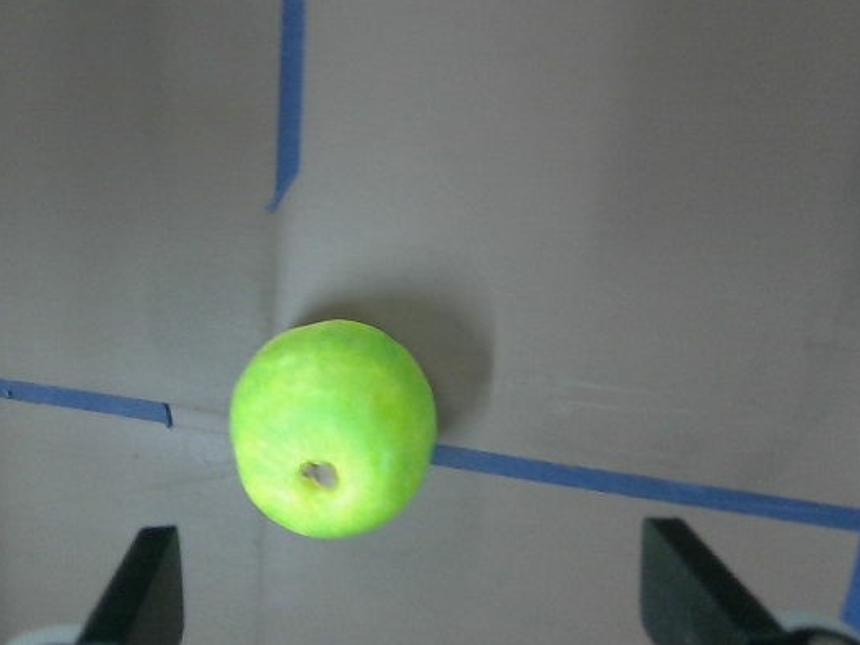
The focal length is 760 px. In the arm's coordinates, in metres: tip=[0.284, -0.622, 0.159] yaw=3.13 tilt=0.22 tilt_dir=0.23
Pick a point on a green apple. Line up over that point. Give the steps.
Green apple: pixel (334, 417)
Where the gripper would land: (462, 348)
Error right in the picture ≈ -0.042 m
Error up in the picture ≈ -0.013 m
Picture right, in the arm's axes = (cos(yaw), sin(yaw)) = (cos(3.13), sin(3.13)) = (-1.000, 0.012)
Picture up, in the arm's axes = (-sin(yaw), cos(yaw)) = (-0.012, -1.000)
Move = error right * picture right + error up * picture up = -0.042 * (-1.000, 0.012) + (-0.013) * (-0.012, -1.000) = (0.042, 0.012) m
Target = tip + move = (0.284, -0.622) + (0.042, 0.012) = (0.326, -0.610) m
Distance to move = sqrt(0.042^2 + 0.012^2) = 0.044 m
Already lined up (within 0.02 m)? 0.044 >= 0.02, so no
